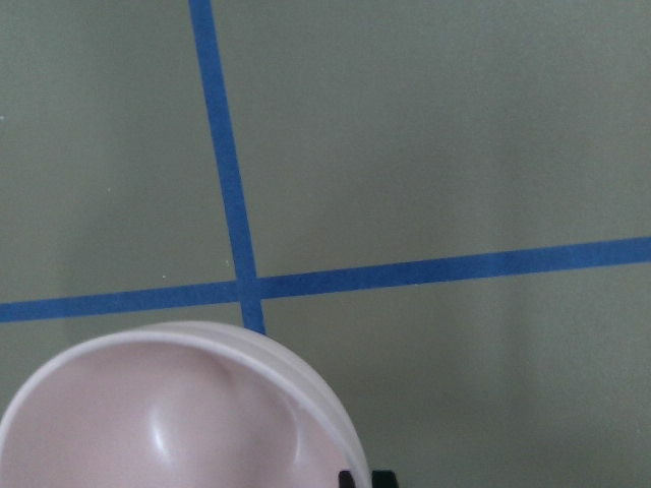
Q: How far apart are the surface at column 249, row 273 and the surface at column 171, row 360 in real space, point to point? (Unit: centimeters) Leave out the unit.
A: 5.1
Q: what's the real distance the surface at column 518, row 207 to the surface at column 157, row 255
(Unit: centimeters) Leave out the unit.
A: 16.2
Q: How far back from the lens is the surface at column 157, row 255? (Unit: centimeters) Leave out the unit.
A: 22.0
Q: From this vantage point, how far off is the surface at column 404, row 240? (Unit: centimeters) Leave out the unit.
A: 20.2
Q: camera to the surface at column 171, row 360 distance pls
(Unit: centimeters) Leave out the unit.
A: 18.9
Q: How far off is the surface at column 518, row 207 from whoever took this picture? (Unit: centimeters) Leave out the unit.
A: 19.3
